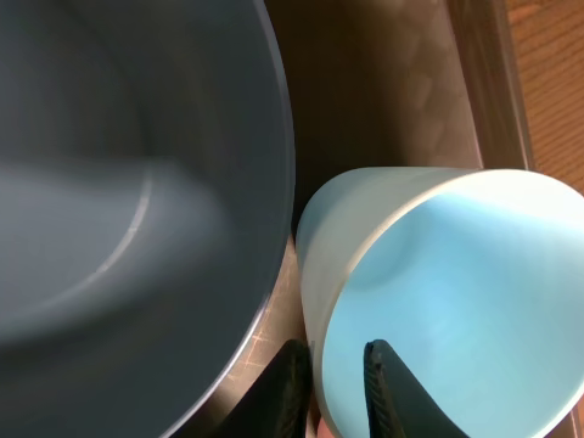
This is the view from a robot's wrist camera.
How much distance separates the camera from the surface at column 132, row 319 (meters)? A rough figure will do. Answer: 0.15m.
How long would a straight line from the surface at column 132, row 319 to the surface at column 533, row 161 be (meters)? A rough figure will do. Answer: 0.18m.
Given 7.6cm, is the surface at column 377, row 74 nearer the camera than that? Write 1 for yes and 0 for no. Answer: 0
